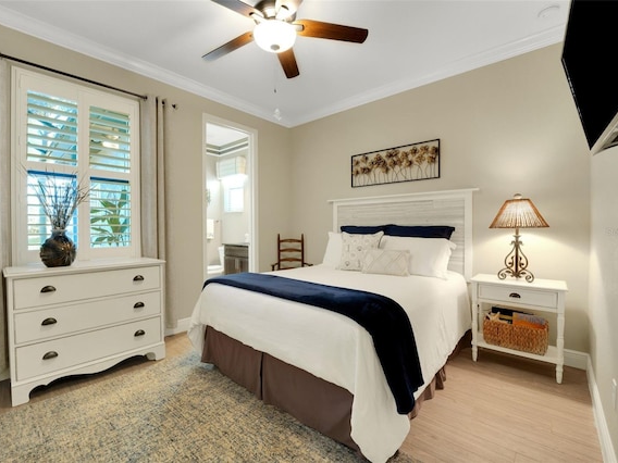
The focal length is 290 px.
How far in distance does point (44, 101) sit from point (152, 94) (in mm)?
935

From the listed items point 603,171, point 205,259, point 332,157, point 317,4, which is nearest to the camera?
point 603,171

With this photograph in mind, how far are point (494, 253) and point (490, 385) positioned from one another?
1.18 metres

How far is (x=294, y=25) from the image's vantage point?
1.88 meters

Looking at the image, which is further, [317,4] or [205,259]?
[205,259]

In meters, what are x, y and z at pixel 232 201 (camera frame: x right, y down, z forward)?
(-1.57, -0.61, 5.91)

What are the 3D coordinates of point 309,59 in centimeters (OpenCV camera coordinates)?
(0, -169, 288)

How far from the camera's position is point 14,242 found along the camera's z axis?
7.24 feet

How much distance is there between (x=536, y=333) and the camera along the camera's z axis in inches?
91.4

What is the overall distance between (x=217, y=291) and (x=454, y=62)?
314 cm

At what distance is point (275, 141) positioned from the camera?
4415 mm

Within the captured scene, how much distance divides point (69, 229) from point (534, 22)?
13.9ft

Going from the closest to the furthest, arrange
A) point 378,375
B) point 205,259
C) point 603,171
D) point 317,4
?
point 378,375 < point 603,171 < point 317,4 < point 205,259

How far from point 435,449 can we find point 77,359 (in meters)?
2.47

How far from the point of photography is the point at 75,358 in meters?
2.13

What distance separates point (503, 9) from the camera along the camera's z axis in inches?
89.1

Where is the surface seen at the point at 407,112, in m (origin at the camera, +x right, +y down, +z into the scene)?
(1.11, -1.36, 3.41)

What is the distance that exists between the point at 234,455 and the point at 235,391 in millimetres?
608

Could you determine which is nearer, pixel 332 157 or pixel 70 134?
pixel 70 134

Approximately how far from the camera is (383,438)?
139 cm

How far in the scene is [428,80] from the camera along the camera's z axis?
3229 millimetres

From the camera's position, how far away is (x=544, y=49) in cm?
259

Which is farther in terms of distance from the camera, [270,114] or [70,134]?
[270,114]
